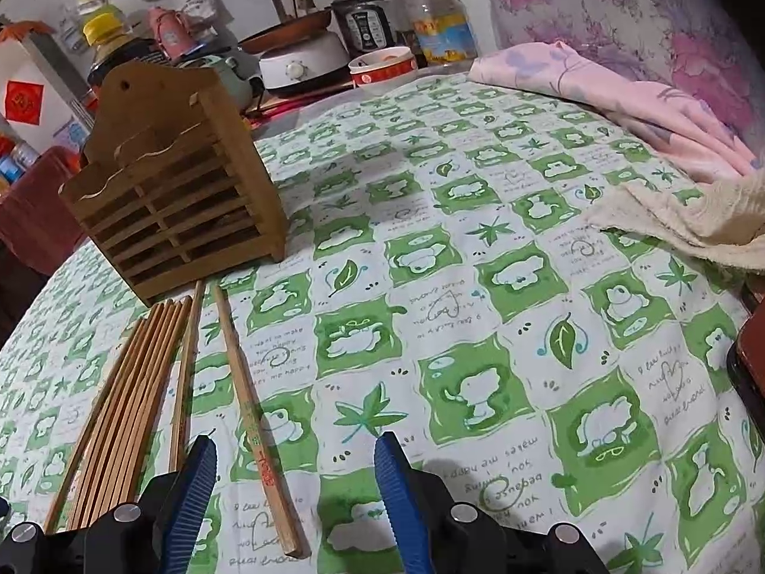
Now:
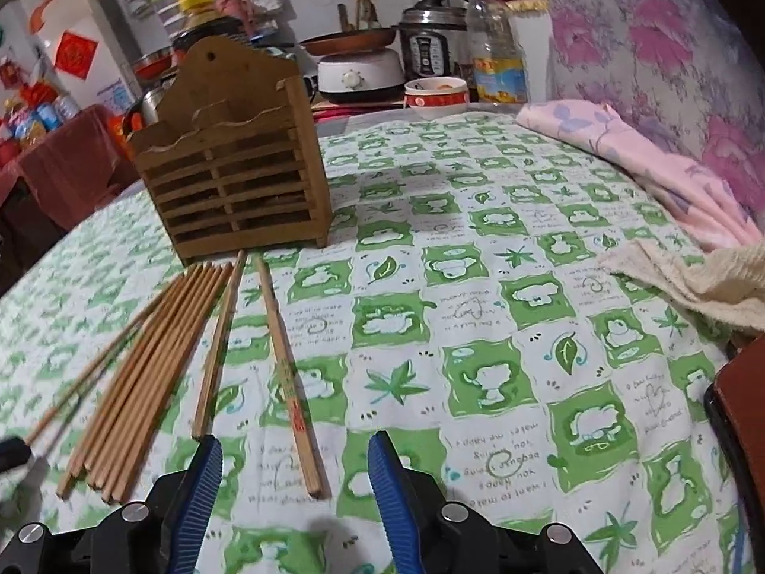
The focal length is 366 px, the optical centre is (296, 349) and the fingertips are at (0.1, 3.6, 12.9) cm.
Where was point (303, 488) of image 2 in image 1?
[280, 549]
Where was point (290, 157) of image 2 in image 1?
[222, 174]
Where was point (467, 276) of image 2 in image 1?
[438, 266]
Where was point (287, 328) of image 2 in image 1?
[249, 364]
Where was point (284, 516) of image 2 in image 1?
out of view
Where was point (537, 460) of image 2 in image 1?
[540, 483]
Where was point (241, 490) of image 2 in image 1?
[220, 553]
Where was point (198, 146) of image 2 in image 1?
[129, 183]
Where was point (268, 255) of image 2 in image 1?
[226, 281]
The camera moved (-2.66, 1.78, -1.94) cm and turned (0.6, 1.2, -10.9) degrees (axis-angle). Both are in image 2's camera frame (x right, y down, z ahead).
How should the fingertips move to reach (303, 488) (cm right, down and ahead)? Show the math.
Same point in image 1: (280, 549)
Lens distortion: large, but it mostly cancels out here
Without the rotation = (280, 549) rotated by (-0.6, -1.2, 10.9) degrees = (234, 547)
Parallax in x = 234 - 303 = -69 px
Pixels from centre = 234 - 296 = -62 px
Depth = (focal length · move right - pixels from centre · move ahead) / parallax = (366 · (-2.66) - (-62) · (-1.94)) / (-69) = (-973.56 - 120.28) / (-69) = -1093.84 / (-69) = 15.9 cm
Right of the camera ≈ 0.3 cm
Down from the camera ≈ 6.3 cm
Offset = (right, down, depth) - fingertips = (0.3, 6.3, 15.9) - (0.1, 3.6, 12.9) = (0.2, 2.7, 3.0) cm
Between the fingers? no
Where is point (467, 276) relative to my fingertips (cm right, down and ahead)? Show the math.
Same point in image 1: (438, 266)
Lens distortion: too large to triangulate
Depth ≈ 21.0 cm
Right of the camera ≈ 10.8 cm
Down from the camera ≈ -4.6 cm
Offset = (right, down, depth) - fingertips = (10.8, -4.6, 21.0) - (0.1, 3.6, 12.9) = (10.7, -8.2, 8.1) cm
Between the fingers? no
